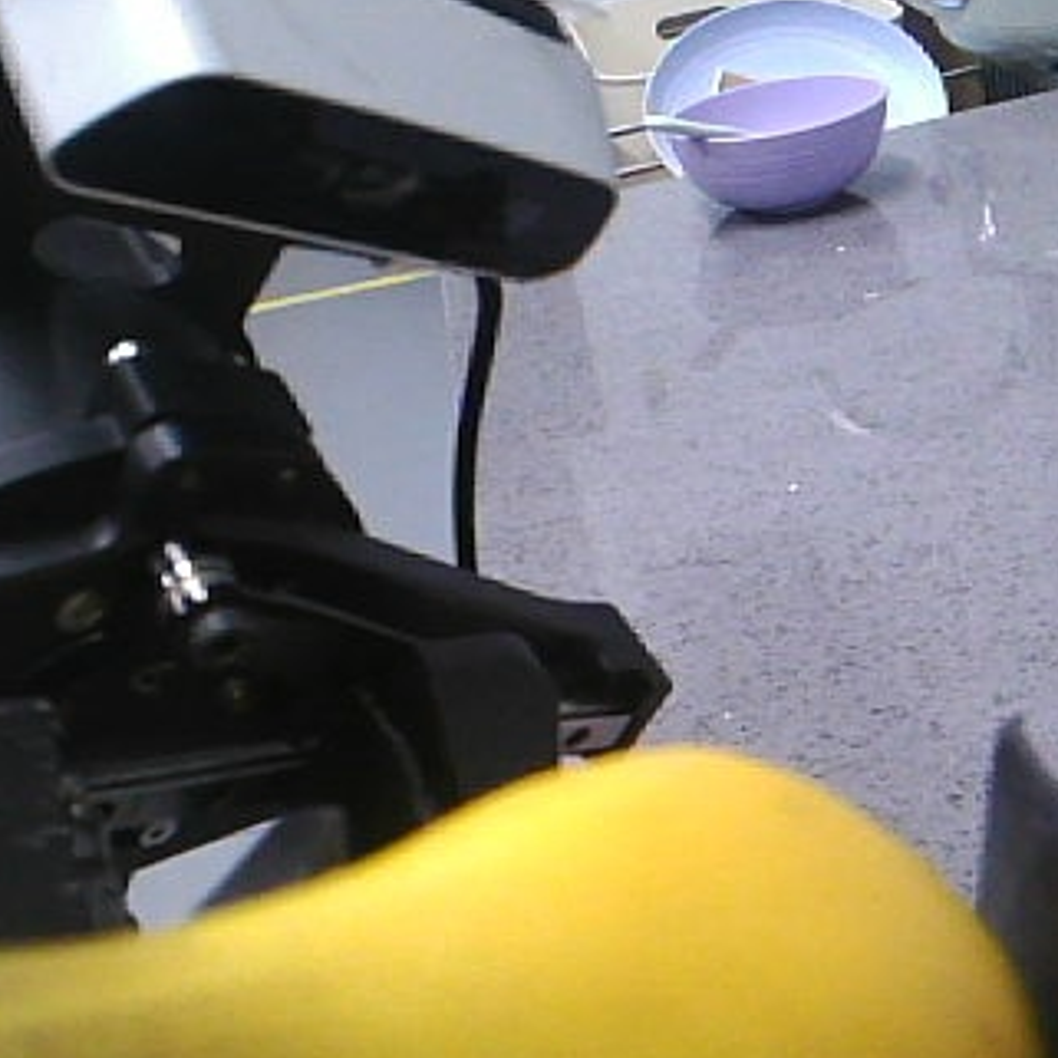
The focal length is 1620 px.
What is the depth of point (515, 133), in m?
0.179
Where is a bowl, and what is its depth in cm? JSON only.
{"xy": [746, 176], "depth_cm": 90.6}
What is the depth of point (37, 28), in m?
0.155
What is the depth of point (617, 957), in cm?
7.3
